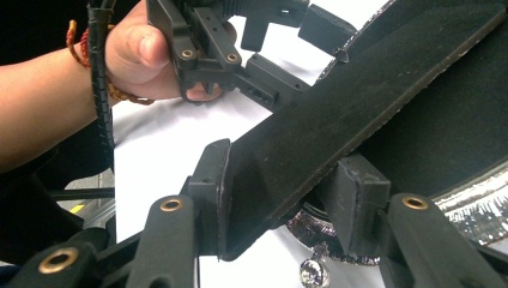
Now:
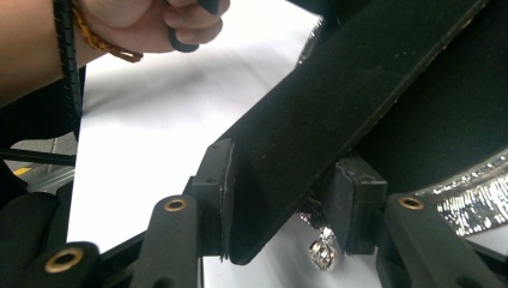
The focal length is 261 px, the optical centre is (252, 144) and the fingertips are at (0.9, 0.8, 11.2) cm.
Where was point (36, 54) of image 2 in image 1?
[71, 111]
